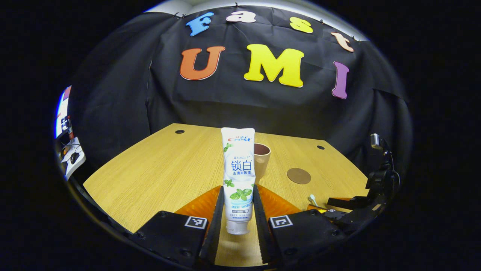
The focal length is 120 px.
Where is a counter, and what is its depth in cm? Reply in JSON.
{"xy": [165, 169], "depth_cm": 31.0}
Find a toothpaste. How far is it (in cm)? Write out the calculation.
Pixel: (238, 177)
Edges: (223, 181), (255, 180)
Span in the image = √((255 − 223)² + (181 − 180)²) = 32 px
True span ≈ 3.6 cm
Depth = focal length × true span ÷ span in the image = 120 × 3.6 ÷ 32 = 13.5 cm
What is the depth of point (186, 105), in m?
0.647
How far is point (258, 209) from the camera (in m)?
0.088
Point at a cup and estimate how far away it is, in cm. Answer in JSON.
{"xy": [260, 159], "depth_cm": 29.9}
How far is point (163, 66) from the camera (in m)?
0.529
